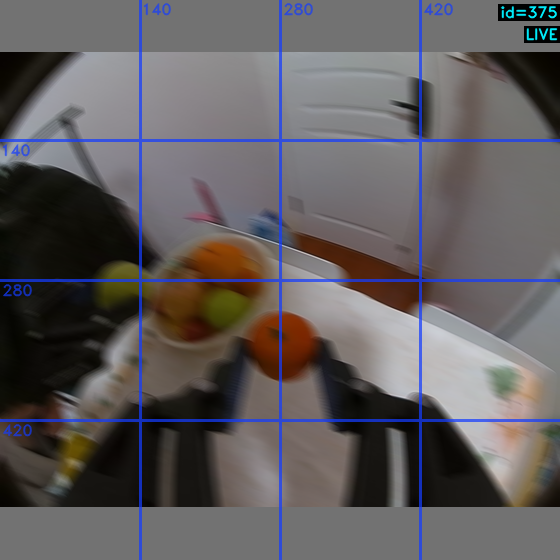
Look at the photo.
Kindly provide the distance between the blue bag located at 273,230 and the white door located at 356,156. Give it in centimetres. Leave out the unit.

55.8

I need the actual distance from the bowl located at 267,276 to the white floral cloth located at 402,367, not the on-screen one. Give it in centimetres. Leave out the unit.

19.8

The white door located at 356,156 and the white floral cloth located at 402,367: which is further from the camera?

white door

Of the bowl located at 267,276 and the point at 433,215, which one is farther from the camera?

point at 433,215

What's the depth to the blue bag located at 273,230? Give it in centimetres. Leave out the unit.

93.4

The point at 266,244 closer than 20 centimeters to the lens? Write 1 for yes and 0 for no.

0

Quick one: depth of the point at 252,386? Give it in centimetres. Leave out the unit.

22.0

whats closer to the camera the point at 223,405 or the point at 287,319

point at 223,405

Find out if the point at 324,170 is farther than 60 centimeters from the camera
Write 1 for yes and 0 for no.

1

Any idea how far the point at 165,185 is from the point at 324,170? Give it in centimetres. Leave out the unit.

80.3

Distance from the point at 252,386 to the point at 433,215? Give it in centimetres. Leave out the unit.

108.8

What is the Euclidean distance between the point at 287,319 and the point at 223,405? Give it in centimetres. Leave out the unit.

5.7

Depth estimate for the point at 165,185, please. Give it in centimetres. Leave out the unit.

65.3

